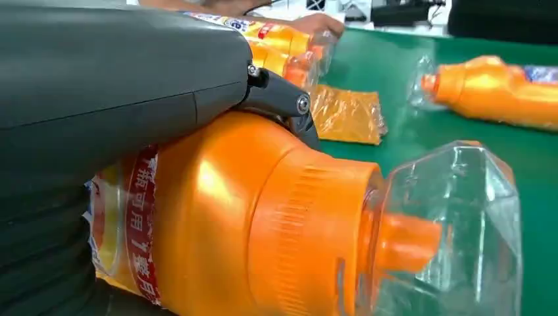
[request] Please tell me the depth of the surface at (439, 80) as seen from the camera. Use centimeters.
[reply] It's about 34 centimeters away.
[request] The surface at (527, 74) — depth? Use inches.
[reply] About 12 inches from the camera.
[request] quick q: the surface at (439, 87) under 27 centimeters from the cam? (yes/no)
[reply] No.
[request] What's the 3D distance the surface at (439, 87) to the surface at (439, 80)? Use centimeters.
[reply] Close to 1 centimeter.
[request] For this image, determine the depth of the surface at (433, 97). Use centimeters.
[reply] Around 35 centimeters.
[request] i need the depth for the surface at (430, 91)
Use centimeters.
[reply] About 35 centimeters.
